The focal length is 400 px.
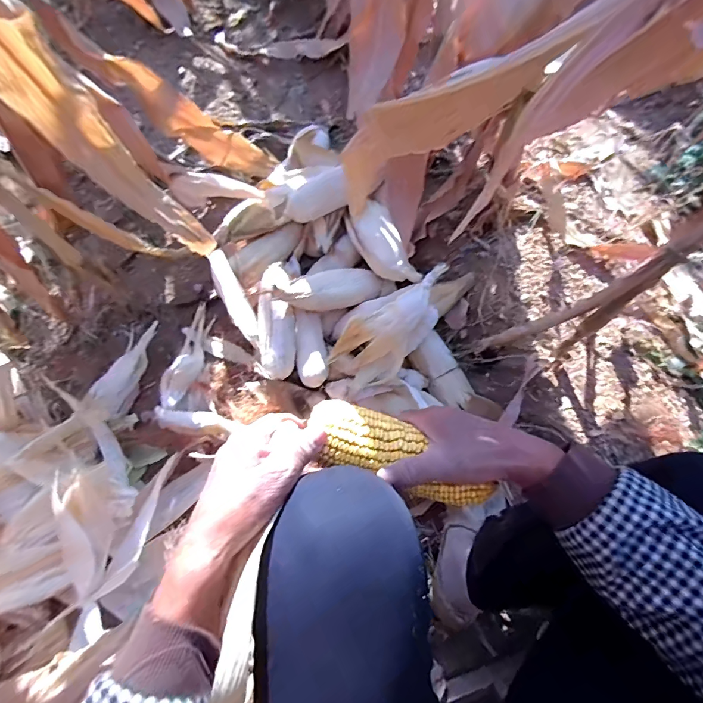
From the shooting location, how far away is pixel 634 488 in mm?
298

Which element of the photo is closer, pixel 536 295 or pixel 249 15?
pixel 536 295

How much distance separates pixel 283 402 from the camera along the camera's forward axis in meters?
0.73

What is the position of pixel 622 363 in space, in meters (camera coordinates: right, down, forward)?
(0.483, 0.021, 0.718)

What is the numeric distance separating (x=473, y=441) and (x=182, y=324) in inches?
26.30

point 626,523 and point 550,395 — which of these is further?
point 550,395

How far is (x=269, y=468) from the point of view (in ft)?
0.98

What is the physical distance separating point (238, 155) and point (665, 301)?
3.280 ft

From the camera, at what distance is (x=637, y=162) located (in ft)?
3.31

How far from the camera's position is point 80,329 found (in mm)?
767

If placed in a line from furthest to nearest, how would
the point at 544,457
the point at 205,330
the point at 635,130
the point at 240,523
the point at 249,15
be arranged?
the point at 249,15, the point at 635,130, the point at 205,330, the point at 544,457, the point at 240,523

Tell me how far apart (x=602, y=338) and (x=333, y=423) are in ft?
2.04

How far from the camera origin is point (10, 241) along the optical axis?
607mm

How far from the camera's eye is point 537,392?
0.71 metres

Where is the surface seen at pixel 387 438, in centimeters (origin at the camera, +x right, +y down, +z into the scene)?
(3.1, 7.5, 34.7)

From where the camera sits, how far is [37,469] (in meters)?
0.59

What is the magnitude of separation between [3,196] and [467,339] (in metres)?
0.71

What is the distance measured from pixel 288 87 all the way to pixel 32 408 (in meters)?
1.04

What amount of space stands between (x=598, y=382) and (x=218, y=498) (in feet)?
2.21

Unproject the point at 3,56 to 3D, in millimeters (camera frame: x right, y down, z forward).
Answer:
(-341, -289, 396)

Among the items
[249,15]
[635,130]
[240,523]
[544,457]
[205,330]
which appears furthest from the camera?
[249,15]

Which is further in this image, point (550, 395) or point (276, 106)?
point (276, 106)

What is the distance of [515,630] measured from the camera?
2.027ft
